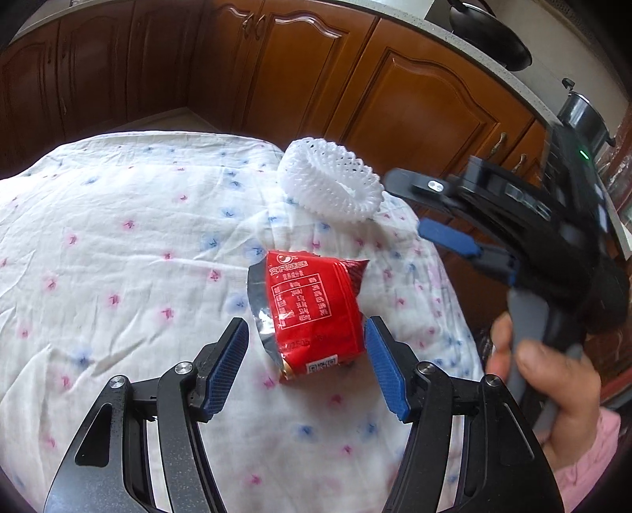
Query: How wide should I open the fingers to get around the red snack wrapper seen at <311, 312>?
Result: 4.4 centimeters
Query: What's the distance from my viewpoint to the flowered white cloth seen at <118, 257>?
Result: 12.6 centimeters
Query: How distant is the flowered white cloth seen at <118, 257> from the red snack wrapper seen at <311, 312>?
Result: 12.9 centimeters
